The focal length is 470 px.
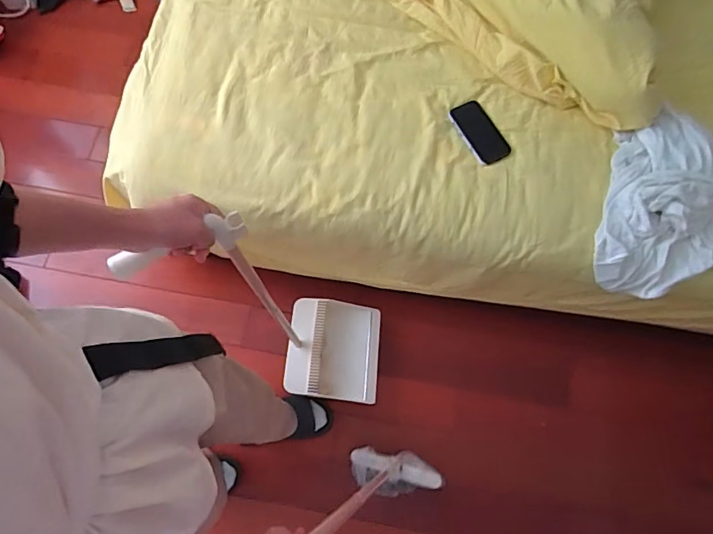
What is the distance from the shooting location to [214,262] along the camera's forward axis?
1.351 meters

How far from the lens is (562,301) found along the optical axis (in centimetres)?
117.3

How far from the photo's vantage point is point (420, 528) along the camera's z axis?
3.930 ft

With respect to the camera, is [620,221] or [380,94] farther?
[380,94]

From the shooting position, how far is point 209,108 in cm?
100.7

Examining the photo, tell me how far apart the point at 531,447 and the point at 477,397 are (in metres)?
0.195

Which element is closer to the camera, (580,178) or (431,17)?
(580,178)

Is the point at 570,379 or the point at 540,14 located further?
the point at 570,379

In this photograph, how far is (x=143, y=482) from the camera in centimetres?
38.7

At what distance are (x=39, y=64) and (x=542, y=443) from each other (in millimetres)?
1943

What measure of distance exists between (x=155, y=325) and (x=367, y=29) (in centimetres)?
89.8

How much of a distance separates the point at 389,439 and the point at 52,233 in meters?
1.018

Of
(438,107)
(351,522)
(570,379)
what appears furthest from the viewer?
(570,379)

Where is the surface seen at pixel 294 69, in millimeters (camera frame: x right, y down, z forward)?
(-138, -441, 1058)

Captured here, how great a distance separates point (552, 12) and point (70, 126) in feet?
4.869

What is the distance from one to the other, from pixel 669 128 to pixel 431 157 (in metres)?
0.516

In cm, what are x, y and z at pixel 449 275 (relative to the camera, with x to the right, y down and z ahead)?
(21.9, 2.1, 111.3)

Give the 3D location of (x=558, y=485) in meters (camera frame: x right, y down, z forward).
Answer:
(0.533, 0.579, 1.251)

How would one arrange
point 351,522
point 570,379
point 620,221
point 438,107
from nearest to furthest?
1. point 620,221
2. point 438,107
3. point 351,522
4. point 570,379

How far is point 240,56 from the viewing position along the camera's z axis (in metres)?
1.065

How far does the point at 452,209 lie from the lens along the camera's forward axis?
972 mm

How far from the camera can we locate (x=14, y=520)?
214mm

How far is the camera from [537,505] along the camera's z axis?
1.239 meters
